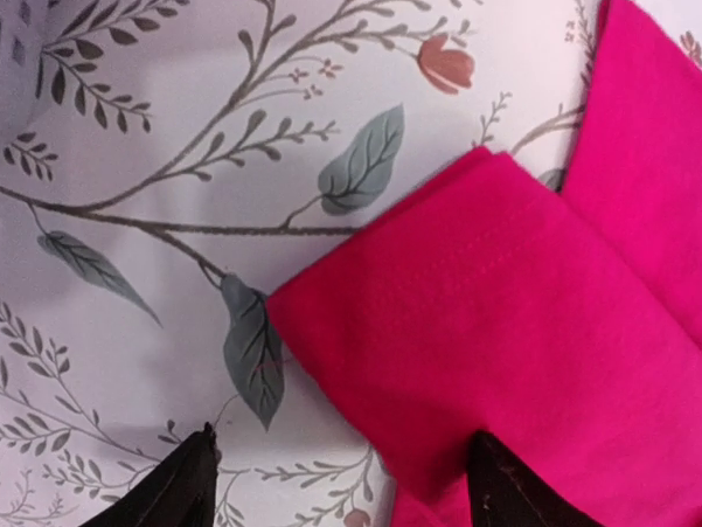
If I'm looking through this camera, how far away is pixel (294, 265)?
~0.093 m
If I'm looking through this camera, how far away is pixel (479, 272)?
~0.090 m
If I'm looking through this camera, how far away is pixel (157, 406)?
~0.093 m
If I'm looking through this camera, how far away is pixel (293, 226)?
~0.092 m
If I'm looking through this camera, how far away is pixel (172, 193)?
~0.088 m
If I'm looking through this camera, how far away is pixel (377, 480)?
~0.102 m
